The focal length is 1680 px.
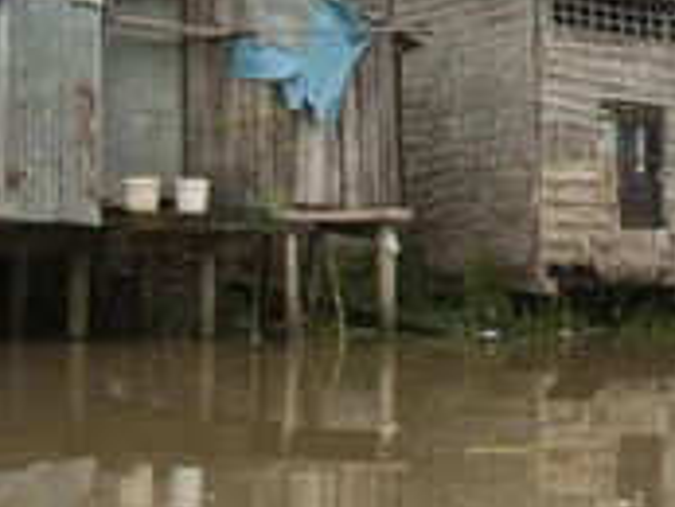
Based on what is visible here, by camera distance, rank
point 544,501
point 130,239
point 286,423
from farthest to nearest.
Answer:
point 130,239
point 286,423
point 544,501

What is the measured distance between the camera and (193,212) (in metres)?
13.9

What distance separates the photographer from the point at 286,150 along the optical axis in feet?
48.6

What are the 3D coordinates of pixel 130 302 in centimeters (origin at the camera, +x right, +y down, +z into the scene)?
(-181, 43, 1567)

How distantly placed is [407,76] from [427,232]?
1650mm

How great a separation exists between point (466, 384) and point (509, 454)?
330 centimetres

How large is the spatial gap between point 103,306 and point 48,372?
400 cm

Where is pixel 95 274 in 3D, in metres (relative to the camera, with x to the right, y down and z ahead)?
(-2.18, 0.19, 16.18)

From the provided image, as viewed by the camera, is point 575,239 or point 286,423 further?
point 575,239

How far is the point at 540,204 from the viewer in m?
15.3

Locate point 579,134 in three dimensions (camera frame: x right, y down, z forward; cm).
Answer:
(225, -111, 1562)

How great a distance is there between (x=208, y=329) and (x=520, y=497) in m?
7.88

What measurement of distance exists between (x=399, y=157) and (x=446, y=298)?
148 centimetres

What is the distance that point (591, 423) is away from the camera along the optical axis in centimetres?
881

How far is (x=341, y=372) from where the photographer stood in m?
11.7

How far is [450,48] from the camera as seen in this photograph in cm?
1672

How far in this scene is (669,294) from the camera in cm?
1649

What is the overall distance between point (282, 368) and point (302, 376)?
1.91ft

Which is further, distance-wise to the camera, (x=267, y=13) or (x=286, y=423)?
(x=267, y=13)

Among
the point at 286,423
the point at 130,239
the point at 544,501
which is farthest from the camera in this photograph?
the point at 130,239

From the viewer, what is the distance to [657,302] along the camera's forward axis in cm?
1643

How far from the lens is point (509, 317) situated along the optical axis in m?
15.2

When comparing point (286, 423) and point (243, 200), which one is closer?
point (286, 423)
